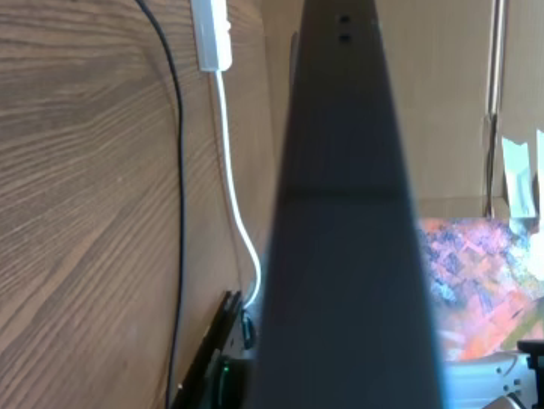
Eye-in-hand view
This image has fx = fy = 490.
quick q: the spot at pixel x=86, y=290 under 70 cm from the cam? (yes/no)
yes
quick q: the spot at pixel x=27, y=181 under 60 cm from the cam? (yes/no)
yes
quick q: the spot at pixel x=86, y=192 under 10 cm from the cam? (yes/no)
no
quick q: the spot at pixel x=115, y=227 under 60 cm from the cam? (yes/no)
yes
quick q: the spot at pixel x=202, y=390 under 100 cm from the cam? (yes/no)
yes
